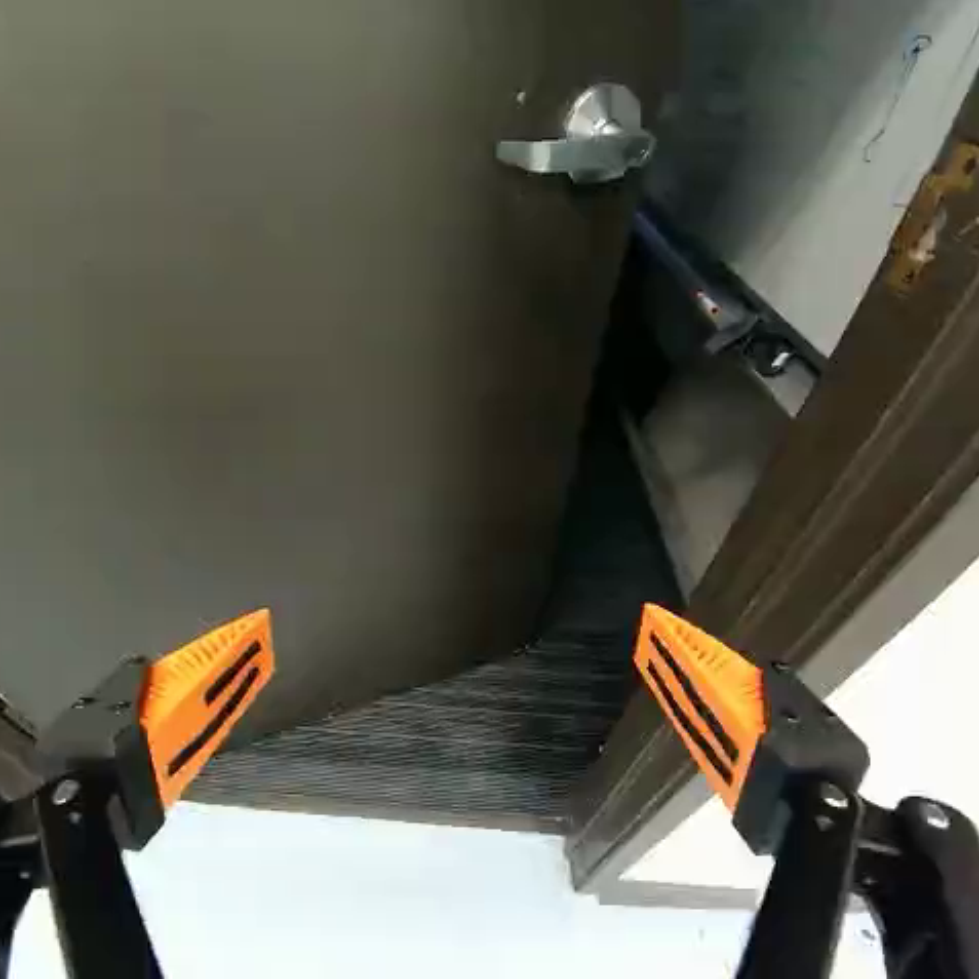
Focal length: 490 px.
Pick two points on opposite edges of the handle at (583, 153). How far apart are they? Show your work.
Actual size ≈ 7.5 cm
Endpoints: (562, 120), (602, 184)
Size in pixels = √((602 - 562)² + (184 - 120)²) = 75 px
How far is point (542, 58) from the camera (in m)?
0.436
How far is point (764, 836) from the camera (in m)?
0.113
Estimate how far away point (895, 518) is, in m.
0.263
